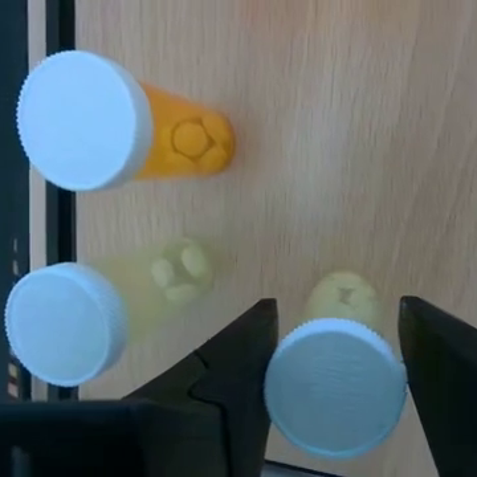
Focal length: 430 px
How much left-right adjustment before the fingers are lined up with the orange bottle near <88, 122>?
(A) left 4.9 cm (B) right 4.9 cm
A
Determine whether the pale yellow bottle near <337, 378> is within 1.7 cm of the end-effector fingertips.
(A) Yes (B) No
B
